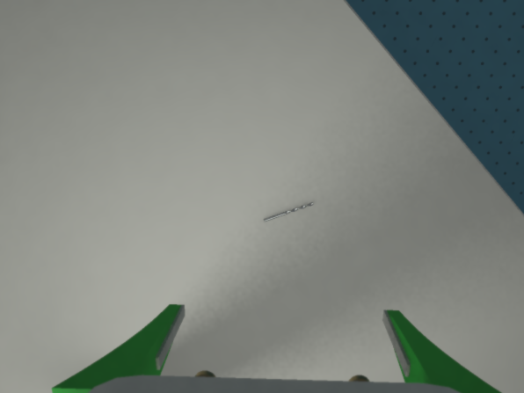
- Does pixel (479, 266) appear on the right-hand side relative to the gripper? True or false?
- true
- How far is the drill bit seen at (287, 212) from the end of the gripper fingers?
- 27.3 centimeters
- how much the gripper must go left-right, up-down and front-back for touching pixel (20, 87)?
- left 25.8 centimeters; up 8.3 centimeters; forward 26.2 centimeters
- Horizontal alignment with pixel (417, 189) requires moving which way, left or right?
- right
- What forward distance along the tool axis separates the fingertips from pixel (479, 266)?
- 27.9 centimeters
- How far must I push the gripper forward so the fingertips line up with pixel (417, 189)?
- 27.3 centimeters
